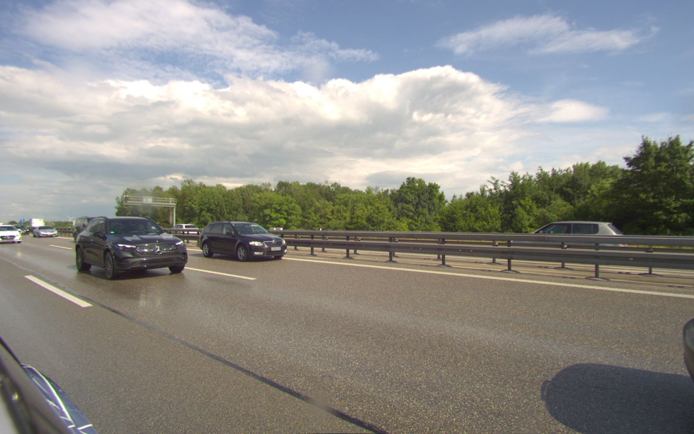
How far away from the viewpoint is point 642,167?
27.7 metres

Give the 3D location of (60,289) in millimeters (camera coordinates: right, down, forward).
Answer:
(-6374, 1622, 8188)

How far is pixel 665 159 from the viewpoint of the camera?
27047 millimetres

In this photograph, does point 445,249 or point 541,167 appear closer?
point 445,249

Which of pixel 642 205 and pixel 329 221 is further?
pixel 329 221

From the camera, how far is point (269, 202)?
227 ft

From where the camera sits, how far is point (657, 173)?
26.1m

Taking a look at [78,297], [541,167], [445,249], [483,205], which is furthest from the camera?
[541,167]

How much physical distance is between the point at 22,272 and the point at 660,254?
17.3 metres

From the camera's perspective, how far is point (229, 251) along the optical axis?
539 inches

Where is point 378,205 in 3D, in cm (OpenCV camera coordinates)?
(709, -185, 6988)

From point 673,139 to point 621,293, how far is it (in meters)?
29.6

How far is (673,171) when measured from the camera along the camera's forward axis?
26.3 m

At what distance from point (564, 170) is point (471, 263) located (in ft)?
198

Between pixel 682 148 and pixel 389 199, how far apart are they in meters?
47.9

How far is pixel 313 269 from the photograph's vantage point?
10.7m

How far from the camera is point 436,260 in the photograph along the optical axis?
13236 mm

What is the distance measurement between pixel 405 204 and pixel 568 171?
27.9m

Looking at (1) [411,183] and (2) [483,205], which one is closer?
(2) [483,205]

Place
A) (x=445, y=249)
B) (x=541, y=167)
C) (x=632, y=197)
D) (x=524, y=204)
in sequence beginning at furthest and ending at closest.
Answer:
(x=541, y=167) > (x=524, y=204) > (x=632, y=197) > (x=445, y=249)

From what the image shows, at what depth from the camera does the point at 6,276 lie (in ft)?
34.8

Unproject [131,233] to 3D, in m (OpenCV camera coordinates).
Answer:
(-6.85, 0.55, 11.77)

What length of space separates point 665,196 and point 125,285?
3306 cm
